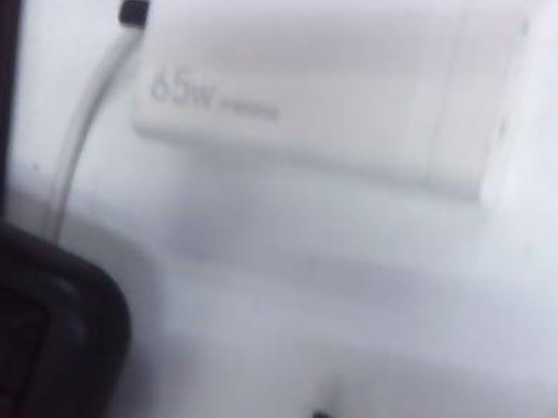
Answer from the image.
Not the pixel distance, the real one: how far is the spot at (x=529, y=277) from the spot at (x=498, y=332) (inches)? Reply in plain English.
Roughly 0.5 inches.

The spot at (x=511, y=238) — depth (inches)? Reply in plain English.
About 4.8 inches.

What's the depth of the spot at (x=555, y=209) in this frame (inches)? Reply in plain English.
Roughly 4.7 inches.

camera to the spot at (x=51, y=392) distance pls
(Unit: inches) Reply in plain English.
Around 4.8 inches.

